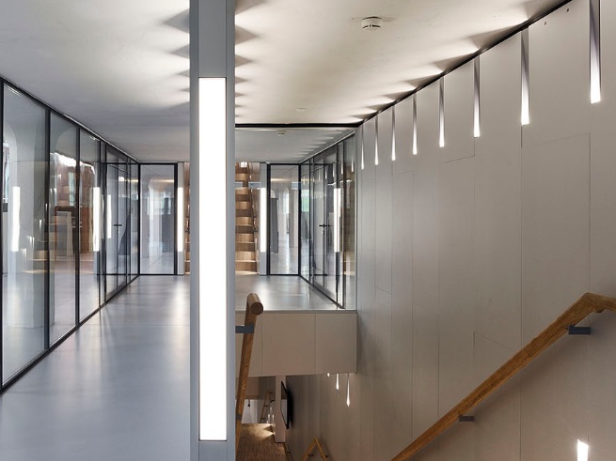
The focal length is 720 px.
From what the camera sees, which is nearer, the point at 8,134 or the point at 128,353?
the point at 8,134

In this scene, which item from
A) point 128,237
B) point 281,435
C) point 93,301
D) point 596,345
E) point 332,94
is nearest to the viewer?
point 596,345

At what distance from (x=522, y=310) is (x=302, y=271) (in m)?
10.1

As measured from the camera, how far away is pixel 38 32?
4.61m

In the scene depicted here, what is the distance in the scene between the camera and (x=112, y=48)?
510 centimetres

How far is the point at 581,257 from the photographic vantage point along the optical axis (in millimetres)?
4030

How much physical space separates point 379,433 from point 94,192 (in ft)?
18.0

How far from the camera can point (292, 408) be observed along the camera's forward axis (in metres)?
16.8

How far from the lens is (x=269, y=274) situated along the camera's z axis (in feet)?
50.1

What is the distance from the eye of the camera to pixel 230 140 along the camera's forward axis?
10.4 ft

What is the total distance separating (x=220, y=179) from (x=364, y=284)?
7.20 metres

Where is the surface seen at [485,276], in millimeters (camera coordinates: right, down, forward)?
(1327, 353, 5586)

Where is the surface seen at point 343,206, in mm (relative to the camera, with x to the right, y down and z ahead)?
(535, -385, 11568)

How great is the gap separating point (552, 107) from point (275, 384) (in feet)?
50.9

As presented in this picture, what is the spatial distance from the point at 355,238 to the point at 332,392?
9.84ft

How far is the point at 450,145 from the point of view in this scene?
653 centimetres

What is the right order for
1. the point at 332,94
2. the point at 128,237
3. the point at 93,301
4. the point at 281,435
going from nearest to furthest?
the point at 332,94 → the point at 93,301 → the point at 128,237 → the point at 281,435

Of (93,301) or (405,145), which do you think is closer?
(405,145)

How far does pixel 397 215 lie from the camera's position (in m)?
8.37

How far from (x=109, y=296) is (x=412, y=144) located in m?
6.80

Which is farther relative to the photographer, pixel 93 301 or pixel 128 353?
pixel 93 301

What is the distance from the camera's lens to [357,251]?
417 inches

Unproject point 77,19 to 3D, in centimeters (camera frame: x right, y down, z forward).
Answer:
(-142, -130, 430)
